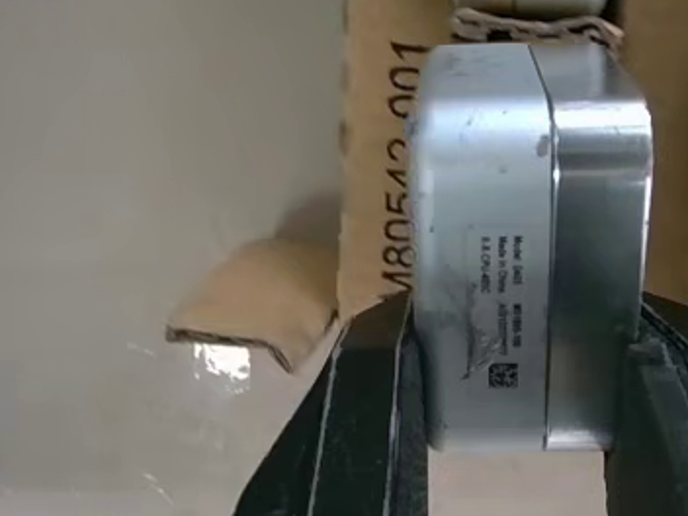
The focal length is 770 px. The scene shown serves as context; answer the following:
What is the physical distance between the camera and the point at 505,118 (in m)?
0.07

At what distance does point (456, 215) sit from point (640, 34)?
5.3 centimetres

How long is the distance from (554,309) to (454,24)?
0.172ft

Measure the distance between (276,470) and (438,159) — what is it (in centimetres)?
3.2

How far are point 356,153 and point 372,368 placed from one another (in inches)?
2.09

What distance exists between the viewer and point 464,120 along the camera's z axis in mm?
74

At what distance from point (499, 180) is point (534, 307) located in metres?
0.01

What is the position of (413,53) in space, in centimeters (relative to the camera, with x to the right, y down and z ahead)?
(1.1, -3.1, 11.9)

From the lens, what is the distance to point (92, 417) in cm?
18.4

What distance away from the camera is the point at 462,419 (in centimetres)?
8.4

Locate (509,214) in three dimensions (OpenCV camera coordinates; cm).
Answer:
(1.6, -0.4, 7.4)

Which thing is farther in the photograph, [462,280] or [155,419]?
[155,419]

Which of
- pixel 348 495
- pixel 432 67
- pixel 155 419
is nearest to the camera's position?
pixel 348 495

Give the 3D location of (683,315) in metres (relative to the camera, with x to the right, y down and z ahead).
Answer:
(0.037, 0.006, 0.080)

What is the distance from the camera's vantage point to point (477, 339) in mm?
80

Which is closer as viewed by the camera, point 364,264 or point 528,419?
point 528,419

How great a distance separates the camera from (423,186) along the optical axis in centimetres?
7.6

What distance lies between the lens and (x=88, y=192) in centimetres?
17.0

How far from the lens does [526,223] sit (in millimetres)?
74

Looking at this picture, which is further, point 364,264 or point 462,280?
point 364,264

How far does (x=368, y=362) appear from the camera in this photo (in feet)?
0.25

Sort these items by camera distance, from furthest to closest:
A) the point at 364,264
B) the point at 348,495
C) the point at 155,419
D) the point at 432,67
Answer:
1. the point at 155,419
2. the point at 364,264
3. the point at 432,67
4. the point at 348,495
